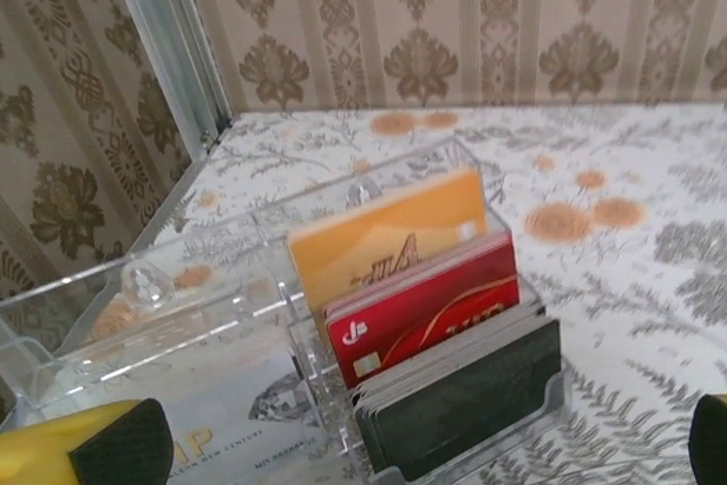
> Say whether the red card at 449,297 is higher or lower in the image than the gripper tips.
higher
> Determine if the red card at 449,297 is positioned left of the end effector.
no
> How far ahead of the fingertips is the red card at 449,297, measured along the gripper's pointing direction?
0.12m
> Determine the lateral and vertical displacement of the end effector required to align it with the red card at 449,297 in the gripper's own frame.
right 0.01m / down 0.05m
